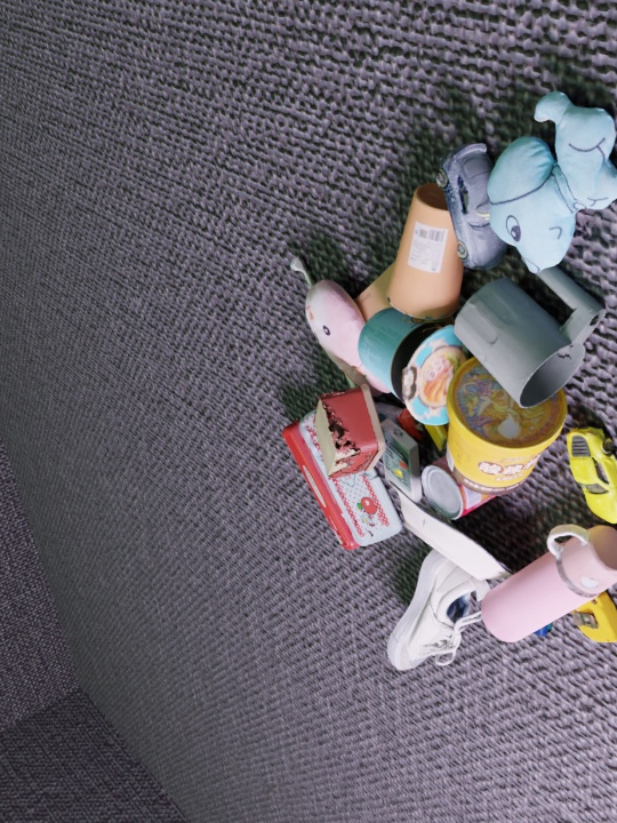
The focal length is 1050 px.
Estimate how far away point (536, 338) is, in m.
0.96
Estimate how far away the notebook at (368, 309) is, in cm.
120.0
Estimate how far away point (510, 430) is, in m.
1.01
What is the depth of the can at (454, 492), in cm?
115.2
